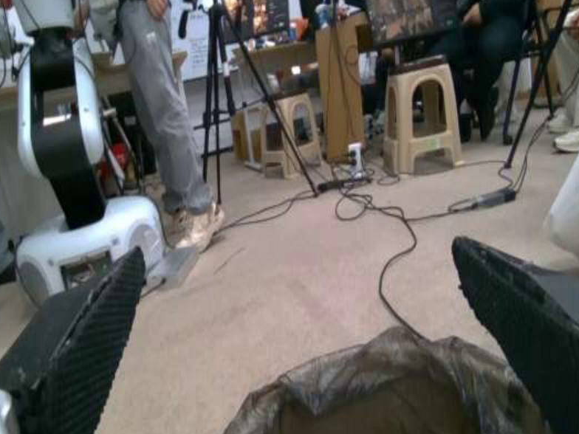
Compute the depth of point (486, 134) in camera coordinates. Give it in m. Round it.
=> 2.46
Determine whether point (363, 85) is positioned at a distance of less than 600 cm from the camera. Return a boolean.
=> True
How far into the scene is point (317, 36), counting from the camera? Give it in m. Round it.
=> 2.60
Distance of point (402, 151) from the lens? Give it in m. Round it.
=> 2.13
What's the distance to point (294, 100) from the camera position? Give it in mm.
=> 2575
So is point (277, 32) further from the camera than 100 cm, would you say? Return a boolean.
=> True
